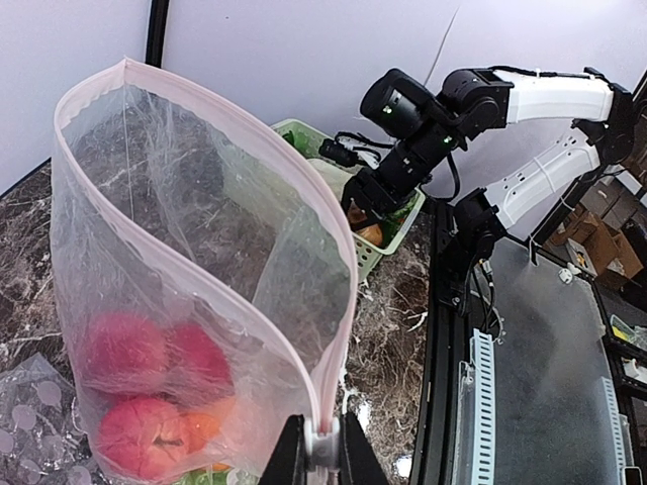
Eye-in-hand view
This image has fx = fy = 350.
> Depth of the spot at [470, 41] from the viewer?
21 inches
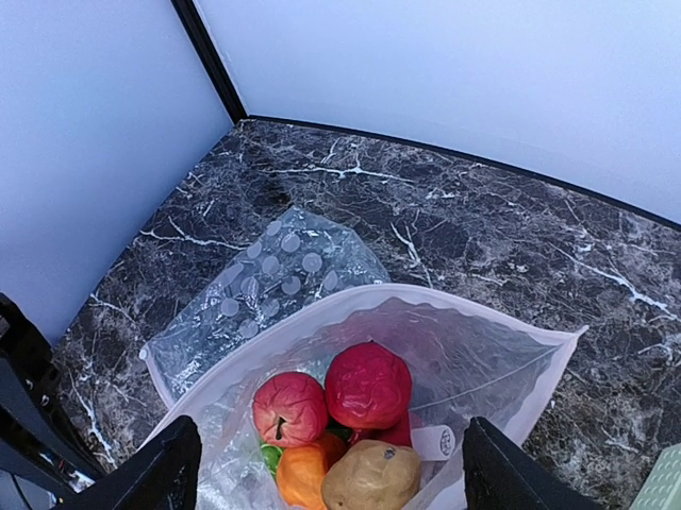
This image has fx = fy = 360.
> Depth of the spot at [112, 397] from the viewer?
18 inches
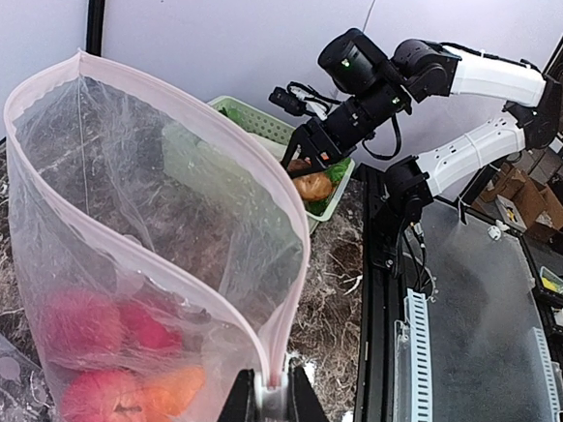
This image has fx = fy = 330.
> Depth of the spot at [488, 174] from the viewer?
28 inches
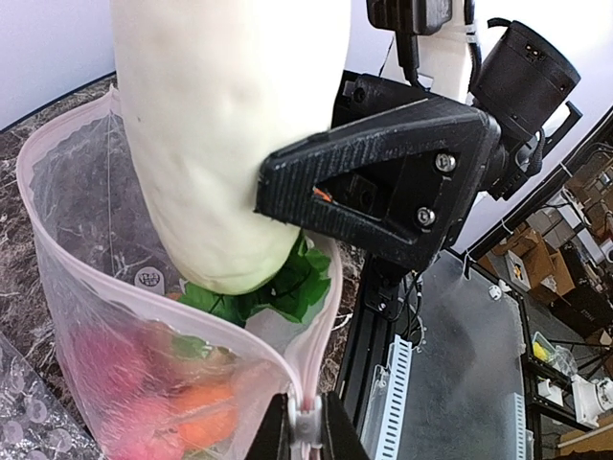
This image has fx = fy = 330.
> Depth of the spot at [479, 413] from the viewer?
19 inches
